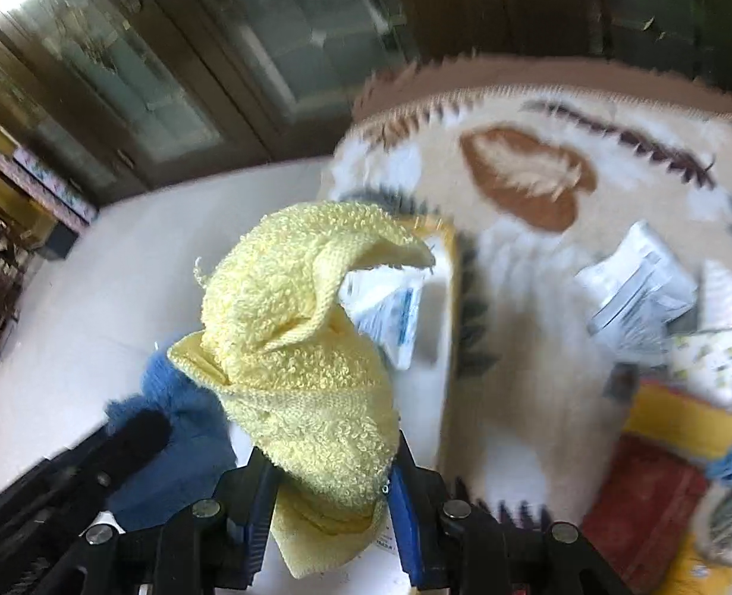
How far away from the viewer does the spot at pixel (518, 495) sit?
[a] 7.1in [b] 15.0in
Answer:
a
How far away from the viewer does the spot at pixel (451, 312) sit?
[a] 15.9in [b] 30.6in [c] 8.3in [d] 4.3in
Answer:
c
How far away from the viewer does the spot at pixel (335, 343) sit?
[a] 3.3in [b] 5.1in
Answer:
a
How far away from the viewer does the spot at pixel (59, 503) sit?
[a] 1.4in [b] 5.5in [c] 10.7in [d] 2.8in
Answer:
d
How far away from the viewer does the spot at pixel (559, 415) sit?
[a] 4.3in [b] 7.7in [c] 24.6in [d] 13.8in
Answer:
b
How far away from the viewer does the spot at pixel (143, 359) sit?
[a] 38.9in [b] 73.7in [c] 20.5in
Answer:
a
